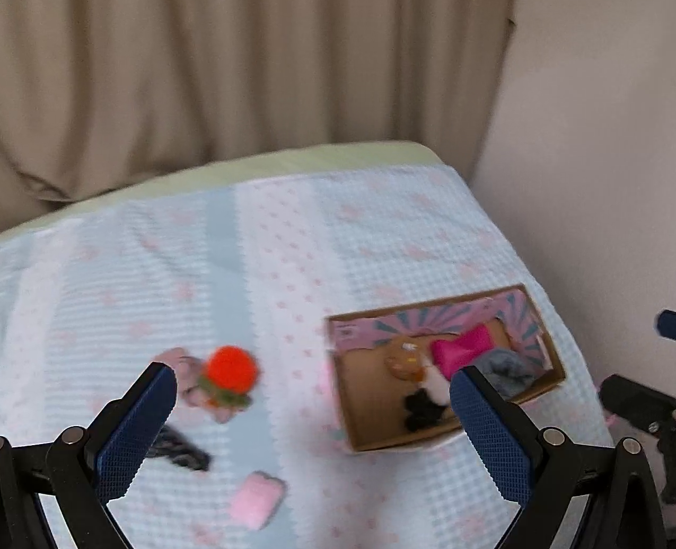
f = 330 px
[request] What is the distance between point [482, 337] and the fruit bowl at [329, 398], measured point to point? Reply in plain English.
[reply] I don't see the fruit bowl anywhere in the frame.
